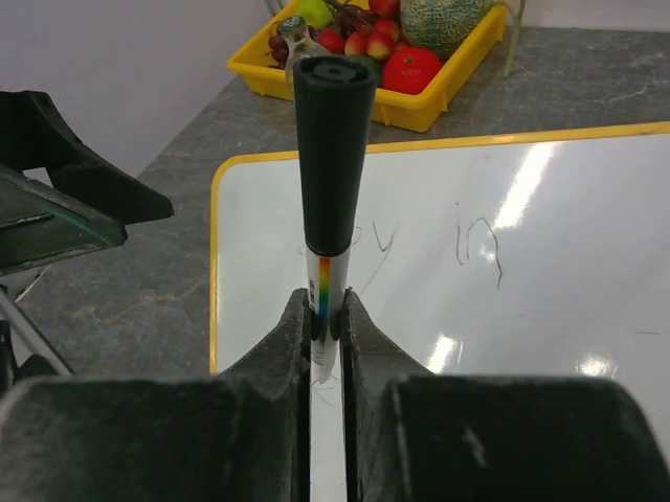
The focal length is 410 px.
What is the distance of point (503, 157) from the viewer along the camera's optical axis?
0.233 metres

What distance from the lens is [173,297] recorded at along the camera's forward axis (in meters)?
0.498

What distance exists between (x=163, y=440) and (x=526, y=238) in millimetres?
233

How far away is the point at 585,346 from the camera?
0.717 ft

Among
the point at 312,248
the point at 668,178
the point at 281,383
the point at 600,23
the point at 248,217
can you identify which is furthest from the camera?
the point at 600,23

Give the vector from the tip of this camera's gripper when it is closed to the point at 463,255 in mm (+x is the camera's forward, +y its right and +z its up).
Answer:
(93, 79, 16)

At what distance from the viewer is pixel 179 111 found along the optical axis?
0.759m

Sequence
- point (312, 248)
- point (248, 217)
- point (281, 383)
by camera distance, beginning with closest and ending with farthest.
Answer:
point (281, 383)
point (312, 248)
point (248, 217)

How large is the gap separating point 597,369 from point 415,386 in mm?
228

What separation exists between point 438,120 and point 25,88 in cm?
57.6

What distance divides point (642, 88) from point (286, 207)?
0.434 meters

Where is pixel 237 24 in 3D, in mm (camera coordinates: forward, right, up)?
(796, -188, 446)

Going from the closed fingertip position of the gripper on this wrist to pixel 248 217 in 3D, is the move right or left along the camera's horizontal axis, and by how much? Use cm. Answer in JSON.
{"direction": "left", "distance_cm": 6.0}

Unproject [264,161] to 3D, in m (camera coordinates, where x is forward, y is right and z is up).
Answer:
(0.297, -0.050, 0.065)

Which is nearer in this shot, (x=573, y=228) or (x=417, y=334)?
(x=573, y=228)

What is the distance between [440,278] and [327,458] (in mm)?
147

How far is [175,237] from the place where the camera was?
1.827ft

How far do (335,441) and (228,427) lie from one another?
0.267 metres

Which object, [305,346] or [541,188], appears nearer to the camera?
[305,346]

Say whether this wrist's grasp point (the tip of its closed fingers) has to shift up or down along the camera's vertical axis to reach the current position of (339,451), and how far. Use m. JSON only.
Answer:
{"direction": "down", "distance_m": 0.117}

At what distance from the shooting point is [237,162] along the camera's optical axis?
30.7cm

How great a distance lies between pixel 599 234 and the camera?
0.215 meters

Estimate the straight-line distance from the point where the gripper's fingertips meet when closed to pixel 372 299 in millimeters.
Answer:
120

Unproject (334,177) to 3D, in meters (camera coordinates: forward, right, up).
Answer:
(0.074, 0.000, 0.013)

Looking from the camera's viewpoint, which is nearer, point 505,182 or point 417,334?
point 505,182

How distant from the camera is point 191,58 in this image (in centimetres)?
74.6

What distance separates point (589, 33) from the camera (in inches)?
20.52
